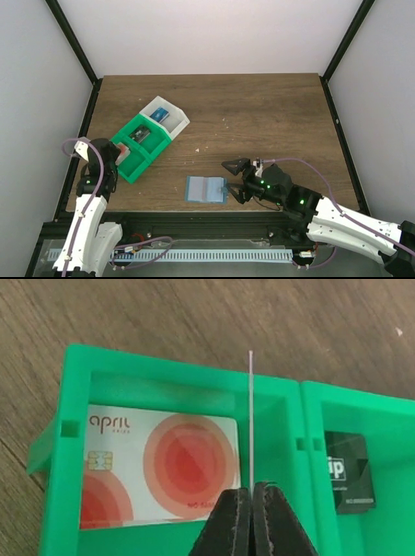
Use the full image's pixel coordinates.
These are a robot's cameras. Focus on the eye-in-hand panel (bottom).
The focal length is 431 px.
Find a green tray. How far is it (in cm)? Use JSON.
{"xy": [295, 408], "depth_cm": 22.5}
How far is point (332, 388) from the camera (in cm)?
24.5
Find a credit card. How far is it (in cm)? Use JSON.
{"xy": [185, 465], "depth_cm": 22.3}
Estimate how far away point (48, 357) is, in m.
0.242
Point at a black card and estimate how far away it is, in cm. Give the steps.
Location: (347, 471)
Edges: (344, 433), (355, 512)
Size in the image = √((355 − 344)² + (512 − 433)²) = 80 px
True size ≈ 5.5 cm
Depth = focal length × true size / size in the image = 431 × 5.5 / 80 = 29.6 cm
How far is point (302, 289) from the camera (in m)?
0.387
